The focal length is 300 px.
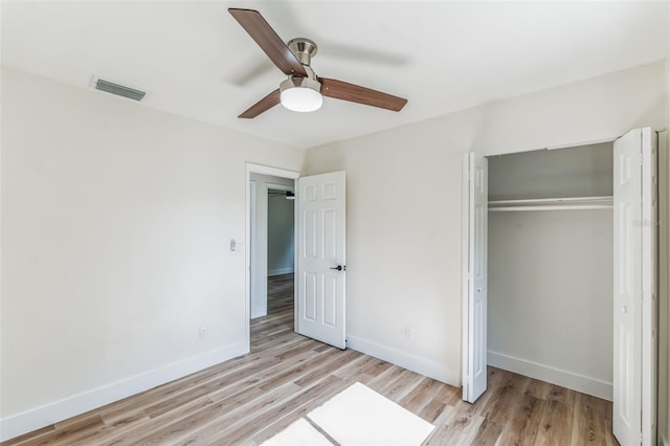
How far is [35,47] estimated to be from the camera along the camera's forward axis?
184cm

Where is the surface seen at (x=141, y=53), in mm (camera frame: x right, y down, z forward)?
(-1220, -1068, 1885)

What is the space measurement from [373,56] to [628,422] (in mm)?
2770

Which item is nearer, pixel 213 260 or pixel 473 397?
pixel 473 397

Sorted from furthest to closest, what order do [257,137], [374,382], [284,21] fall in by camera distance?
[257,137], [374,382], [284,21]

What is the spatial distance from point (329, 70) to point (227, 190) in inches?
70.2

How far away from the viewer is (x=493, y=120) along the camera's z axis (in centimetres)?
255

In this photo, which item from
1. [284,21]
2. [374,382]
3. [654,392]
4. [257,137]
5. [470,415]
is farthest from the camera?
[257,137]

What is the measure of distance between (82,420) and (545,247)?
417cm

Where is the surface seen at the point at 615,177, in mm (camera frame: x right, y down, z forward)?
(1937, -315, 2064)

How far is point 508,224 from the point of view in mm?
3072

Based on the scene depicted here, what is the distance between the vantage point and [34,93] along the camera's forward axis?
7.00 feet

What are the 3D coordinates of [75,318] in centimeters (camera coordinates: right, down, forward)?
(-201, 74, 231)

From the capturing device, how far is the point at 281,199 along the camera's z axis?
8797mm

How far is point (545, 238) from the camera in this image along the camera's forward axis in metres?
2.88

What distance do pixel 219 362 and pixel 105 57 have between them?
2858 mm

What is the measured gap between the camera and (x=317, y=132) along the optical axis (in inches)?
135

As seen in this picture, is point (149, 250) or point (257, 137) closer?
point (149, 250)

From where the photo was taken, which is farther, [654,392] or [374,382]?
[374,382]

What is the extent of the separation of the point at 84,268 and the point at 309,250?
88.4 inches

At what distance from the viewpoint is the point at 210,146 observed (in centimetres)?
312

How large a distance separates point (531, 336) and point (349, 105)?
112 inches

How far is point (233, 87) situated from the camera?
233cm
